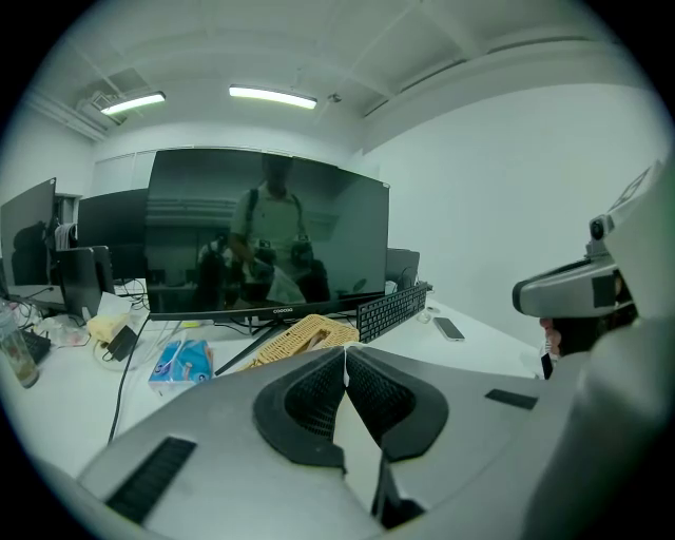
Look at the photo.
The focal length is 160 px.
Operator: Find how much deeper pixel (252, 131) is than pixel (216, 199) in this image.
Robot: The range offset of pixel (252, 131) beyond pixel (216, 199) is 62.6 inches.
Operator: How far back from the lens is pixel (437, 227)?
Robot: Pixel (437, 227) sits 54.0 inches from the camera.
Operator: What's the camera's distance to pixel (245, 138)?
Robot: Looking through the camera, pixel (245, 138) is about 72.4 inches away.
